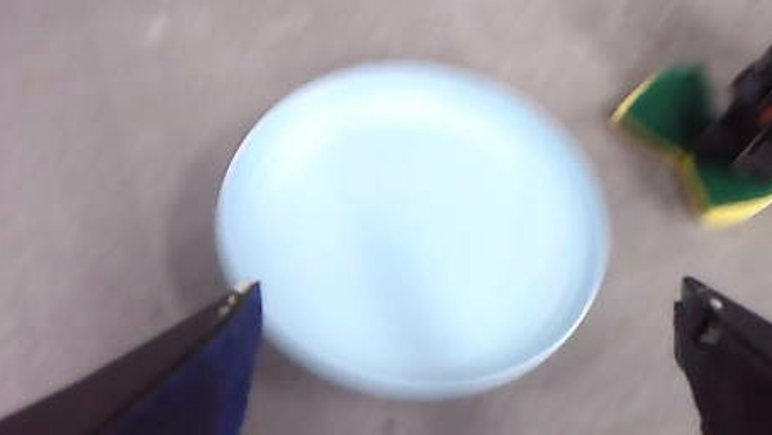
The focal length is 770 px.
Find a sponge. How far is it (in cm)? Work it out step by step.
Location: (665, 114)
Edge pixels: (645, 84), (760, 209)
Span in pixels = √((760 - 645)² + (209 - 84)²) = 170 px
Physical span ≈ 9.9 cm
Depth = focal length × physical span / span in pixels = 770 × 9.9 / 170 = 44.8 cm
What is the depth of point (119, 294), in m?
0.368
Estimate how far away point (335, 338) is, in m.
0.366
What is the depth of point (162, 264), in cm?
38.1
